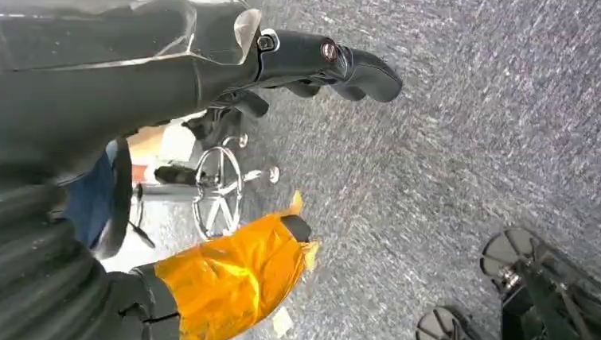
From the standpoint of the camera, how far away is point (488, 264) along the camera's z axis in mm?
515

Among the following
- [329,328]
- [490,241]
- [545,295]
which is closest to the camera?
[545,295]

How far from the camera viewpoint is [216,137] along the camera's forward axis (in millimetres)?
1203

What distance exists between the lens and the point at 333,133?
0.80m

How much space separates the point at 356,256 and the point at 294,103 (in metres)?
0.42

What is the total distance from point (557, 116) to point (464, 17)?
0.762ft

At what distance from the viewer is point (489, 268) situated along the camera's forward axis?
1.681 feet

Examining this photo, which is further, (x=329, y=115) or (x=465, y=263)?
(x=329, y=115)

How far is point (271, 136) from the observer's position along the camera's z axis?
976mm

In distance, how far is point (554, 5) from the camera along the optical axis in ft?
1.58

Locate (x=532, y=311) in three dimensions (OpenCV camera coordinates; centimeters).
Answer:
(27.7, 16.8, 38.9)

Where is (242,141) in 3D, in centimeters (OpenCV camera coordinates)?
(-18.2, -8.8, 108.5)

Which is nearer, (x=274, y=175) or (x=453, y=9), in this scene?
(x=453, y=9)

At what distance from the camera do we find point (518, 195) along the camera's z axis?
500mm

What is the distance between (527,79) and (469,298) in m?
0.36

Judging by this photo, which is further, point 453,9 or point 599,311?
point 453,9

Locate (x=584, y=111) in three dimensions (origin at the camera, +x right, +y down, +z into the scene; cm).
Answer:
(38.5, -7.9, 44.6)

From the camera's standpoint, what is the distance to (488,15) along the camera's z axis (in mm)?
549

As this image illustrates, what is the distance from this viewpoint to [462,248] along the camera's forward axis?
22.04 inches

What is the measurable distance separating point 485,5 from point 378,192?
378 mm

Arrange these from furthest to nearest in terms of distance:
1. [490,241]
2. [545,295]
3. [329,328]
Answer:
[329,328], [490,241], [545,295]

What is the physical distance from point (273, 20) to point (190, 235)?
0.83 meters

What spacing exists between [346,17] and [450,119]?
0.36m
